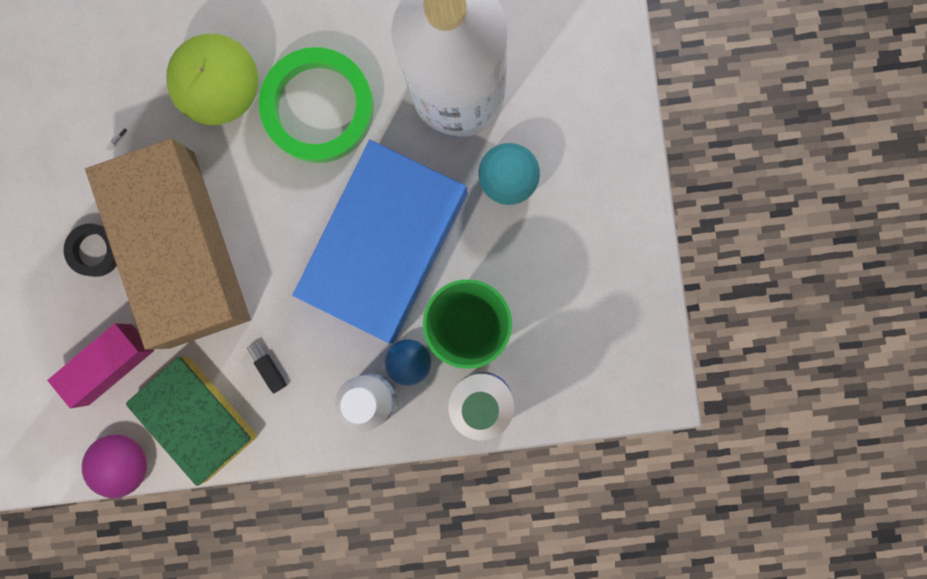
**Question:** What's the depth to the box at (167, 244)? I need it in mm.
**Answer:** 1099 mm.

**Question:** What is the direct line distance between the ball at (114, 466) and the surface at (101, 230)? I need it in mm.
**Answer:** 220 mm.

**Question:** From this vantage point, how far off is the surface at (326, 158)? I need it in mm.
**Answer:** 1160 mm.

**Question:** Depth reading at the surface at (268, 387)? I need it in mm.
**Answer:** 1165 mm.

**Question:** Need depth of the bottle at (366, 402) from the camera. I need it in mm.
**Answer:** 1059 mm.

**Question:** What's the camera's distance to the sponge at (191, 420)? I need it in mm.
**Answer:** 1141 mm.

